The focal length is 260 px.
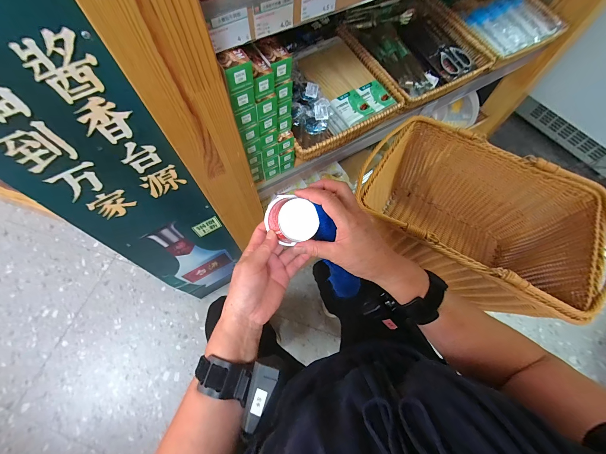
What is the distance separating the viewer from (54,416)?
0.940 m

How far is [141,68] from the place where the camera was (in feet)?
0.916

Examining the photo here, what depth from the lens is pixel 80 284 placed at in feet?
3.734

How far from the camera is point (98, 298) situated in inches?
44.10

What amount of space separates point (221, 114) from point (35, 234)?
1.442 meters

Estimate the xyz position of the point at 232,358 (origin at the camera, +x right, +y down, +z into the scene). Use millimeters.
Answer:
(-78, 146, 284)

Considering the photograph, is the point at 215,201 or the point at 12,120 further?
the point at 215,201

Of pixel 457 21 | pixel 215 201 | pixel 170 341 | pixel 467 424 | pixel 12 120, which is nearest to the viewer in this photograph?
pixel 467 424

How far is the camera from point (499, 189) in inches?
27.43

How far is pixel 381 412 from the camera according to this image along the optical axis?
0.221 metres

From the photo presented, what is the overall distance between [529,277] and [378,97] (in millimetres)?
581

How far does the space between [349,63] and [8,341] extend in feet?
5.417

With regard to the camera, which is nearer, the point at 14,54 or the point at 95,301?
the point at 14,54

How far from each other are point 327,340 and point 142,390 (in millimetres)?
733

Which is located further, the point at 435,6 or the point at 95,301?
the point at 95,301

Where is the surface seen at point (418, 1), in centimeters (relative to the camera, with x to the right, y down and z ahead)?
(40.4, -79.5, 90.4)

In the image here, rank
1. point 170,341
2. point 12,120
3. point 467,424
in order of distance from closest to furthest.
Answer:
1. point 467,424
2. point 12,120
3. point 170,341

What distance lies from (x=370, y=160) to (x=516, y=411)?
0.475 meters

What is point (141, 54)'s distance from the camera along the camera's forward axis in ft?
0.883

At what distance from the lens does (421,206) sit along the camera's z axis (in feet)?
2.680

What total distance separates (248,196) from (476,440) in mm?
529

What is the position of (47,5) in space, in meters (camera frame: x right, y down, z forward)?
(-0.236, -0.206, 0.237)

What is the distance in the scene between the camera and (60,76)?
10.99 inches
